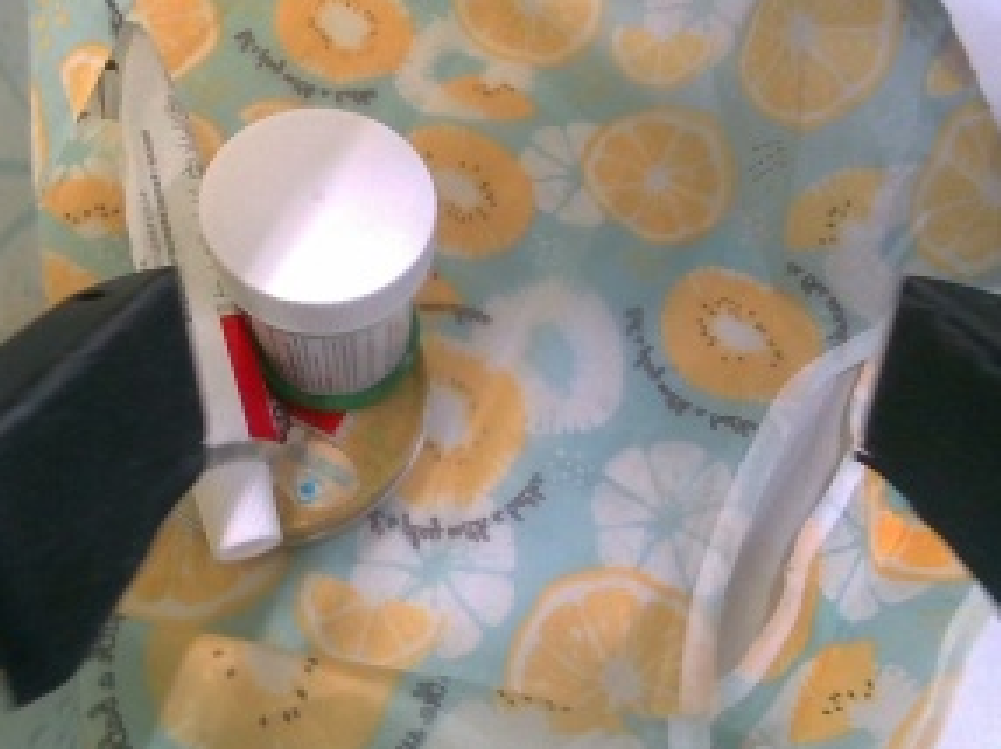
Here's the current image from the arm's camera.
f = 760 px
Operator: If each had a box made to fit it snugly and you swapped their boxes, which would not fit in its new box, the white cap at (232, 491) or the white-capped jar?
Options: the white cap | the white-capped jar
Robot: the white-capped jar
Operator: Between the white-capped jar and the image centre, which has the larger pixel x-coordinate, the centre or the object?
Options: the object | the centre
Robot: the centre
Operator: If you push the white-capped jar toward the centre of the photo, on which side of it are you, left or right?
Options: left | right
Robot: left
